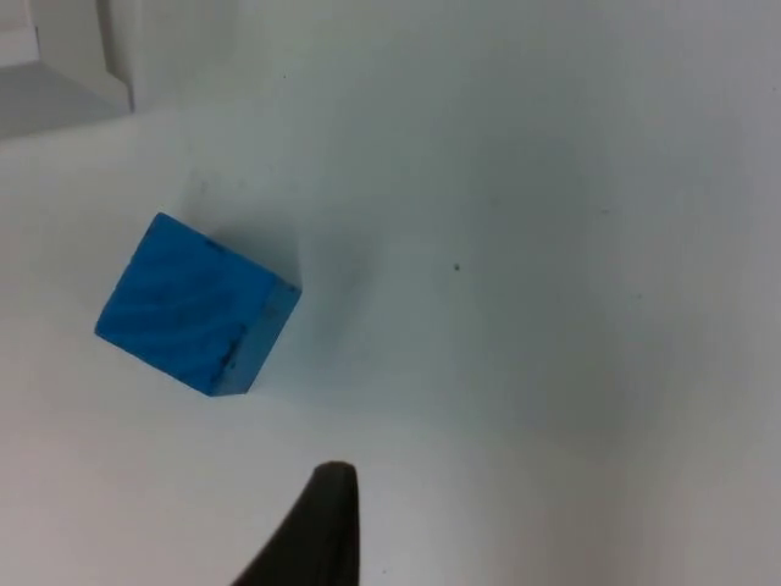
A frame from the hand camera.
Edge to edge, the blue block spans 64 millimeters.
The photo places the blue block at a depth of 263 millimeters.
